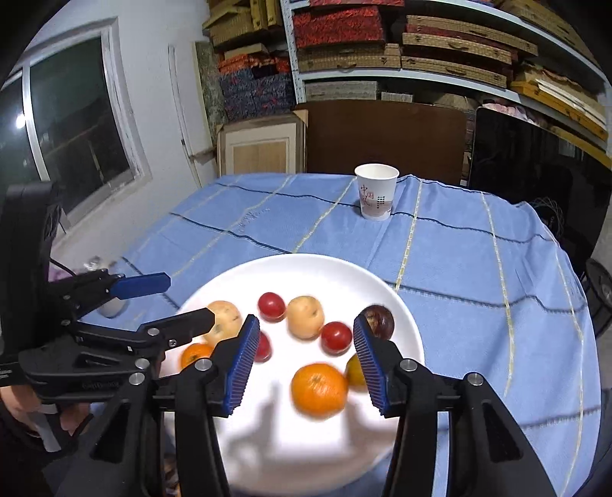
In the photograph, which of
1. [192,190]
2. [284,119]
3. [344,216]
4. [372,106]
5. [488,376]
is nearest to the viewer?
[488,376]

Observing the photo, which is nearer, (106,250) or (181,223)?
(181,223)

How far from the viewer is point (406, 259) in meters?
0.314

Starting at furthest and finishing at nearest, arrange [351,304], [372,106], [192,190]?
[192,190] → [372,106] → [351,304]

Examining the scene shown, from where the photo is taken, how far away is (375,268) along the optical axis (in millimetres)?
312

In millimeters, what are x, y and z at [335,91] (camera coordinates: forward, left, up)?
(1009, -149, 900)

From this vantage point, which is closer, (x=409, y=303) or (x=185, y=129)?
(x=409, y=303)

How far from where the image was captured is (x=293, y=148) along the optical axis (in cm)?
118.8

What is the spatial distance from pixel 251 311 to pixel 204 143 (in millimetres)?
1518

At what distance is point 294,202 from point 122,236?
3.833ft

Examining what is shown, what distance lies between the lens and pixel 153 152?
1060mm

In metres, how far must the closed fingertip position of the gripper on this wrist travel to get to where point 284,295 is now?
0.150

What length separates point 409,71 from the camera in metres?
0.761

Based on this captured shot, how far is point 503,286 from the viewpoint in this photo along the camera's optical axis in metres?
0.245

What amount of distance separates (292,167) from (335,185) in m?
0.827

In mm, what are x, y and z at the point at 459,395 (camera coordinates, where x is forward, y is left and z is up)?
(62, -55, -49)

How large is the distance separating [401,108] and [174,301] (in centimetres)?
118.0

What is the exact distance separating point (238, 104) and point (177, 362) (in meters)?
1.626

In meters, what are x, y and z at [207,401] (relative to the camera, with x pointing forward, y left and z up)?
(0.061, 0.032, -0.045)

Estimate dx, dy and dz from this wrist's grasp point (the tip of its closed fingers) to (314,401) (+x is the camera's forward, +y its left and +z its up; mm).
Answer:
(27, -4, -70)

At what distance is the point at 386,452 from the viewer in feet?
0.390

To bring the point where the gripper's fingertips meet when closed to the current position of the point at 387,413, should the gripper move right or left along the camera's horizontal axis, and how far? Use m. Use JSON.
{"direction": "right", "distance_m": 0.025}

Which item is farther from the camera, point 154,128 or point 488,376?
point 154,128

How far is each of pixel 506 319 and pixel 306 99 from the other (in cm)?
134.7

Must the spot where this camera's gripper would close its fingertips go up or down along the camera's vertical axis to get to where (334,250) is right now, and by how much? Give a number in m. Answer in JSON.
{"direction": "up", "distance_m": 0.052}

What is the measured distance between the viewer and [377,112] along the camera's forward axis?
0.958 meters

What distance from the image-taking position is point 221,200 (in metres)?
0.528
